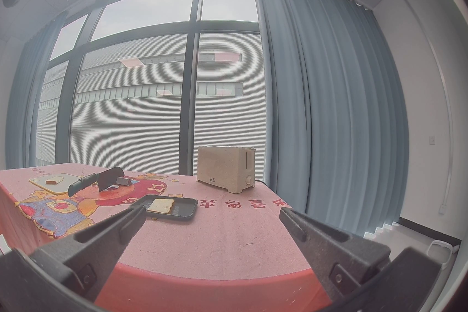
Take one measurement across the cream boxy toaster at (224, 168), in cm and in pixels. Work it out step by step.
Real span ≈ 23.7 cm
Endpoints: (197, 168), (254, 170)
Span in the image = √((254 - 197)² + (170 - 168)²) = 57 px
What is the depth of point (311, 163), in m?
0.832
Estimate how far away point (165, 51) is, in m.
1.173
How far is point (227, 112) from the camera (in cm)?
107.9
